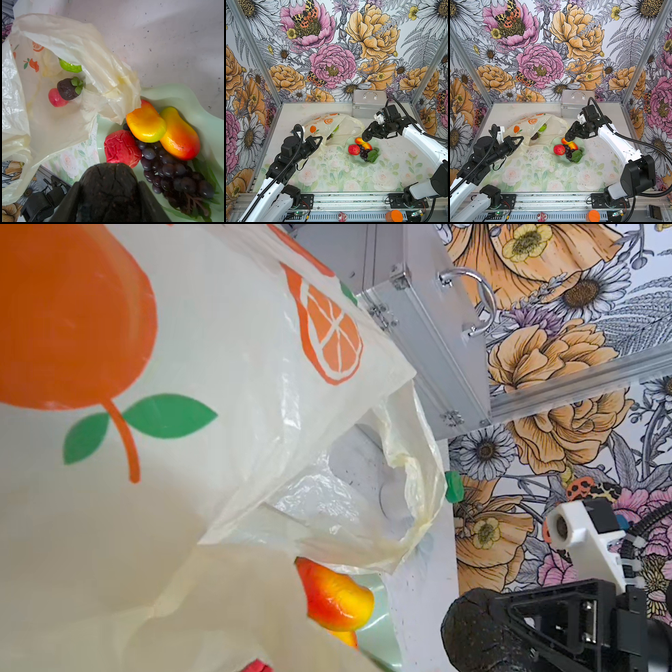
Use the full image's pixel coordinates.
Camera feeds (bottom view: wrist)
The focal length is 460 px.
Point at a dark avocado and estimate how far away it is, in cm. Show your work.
Location: (487, 651)
Edges: (455, 668), (515, 636)
Size in pixels = sqrt((515 - 455)^2 + (668 - 636)^2) = 68 px
Physical size ≈ 4.7 cm
Depth = focal length * physical size / size in pixels = 460 * 4.7 / 68 = 31.8 cm
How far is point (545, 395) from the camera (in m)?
0.93
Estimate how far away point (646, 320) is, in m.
0.78
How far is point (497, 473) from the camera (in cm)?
95.0
